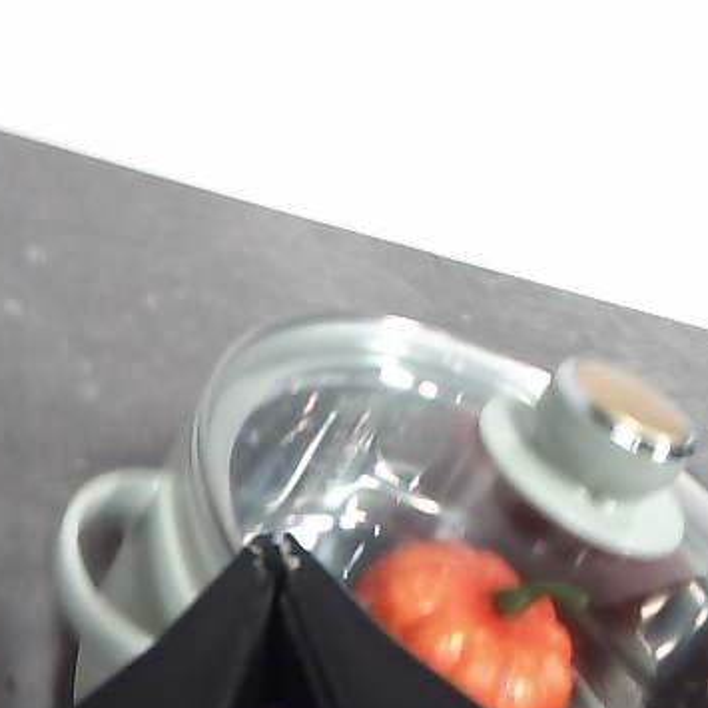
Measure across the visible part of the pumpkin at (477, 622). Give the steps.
Actual size ≈ 7.9 cm
Edge pixels: (388, 552), (573, 697)
Size in the image = √((573 − 388)² + (697 − 552)²) = 235 px
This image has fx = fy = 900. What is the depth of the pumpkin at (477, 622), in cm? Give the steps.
Distance = focal length × actual size ÷ size in the image = 900 × 7.9 ÷ 235 = 30.3 cm
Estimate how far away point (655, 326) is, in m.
1.05
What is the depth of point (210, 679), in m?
0.09
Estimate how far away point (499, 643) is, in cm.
30.4
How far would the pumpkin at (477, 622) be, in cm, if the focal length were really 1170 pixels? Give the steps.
Distance = focal length × actual size ÷ size in the image = 1170 × 7.9 ÷ 235 = 39.3 cm
